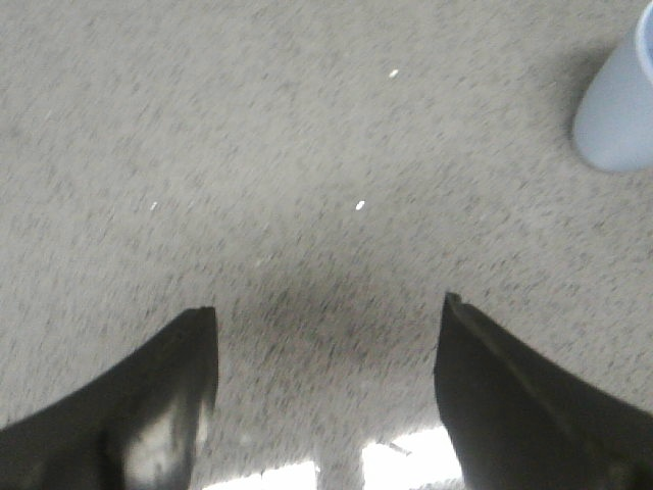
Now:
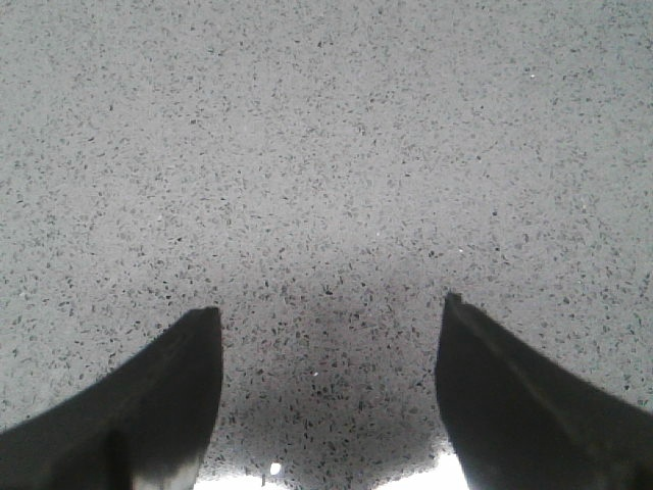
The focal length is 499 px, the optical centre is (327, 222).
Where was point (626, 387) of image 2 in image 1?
out of view
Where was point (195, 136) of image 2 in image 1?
hidden
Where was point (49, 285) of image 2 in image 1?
out of view
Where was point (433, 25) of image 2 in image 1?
[370, 225]
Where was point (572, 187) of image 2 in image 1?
hidden
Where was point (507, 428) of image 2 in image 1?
on the gripper
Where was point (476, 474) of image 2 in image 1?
on the gripper
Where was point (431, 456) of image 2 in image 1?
out of view
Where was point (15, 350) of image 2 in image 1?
out of view
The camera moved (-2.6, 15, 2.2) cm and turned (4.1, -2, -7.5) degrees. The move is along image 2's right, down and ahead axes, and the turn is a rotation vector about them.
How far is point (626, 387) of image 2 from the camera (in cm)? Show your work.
In image 1: out of view, so can't triangulate
Depth ≈ 23.5 cm
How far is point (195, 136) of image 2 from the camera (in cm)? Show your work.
In image 1: hidden, so can't triangulate
Depth ≈ 28.3 cm
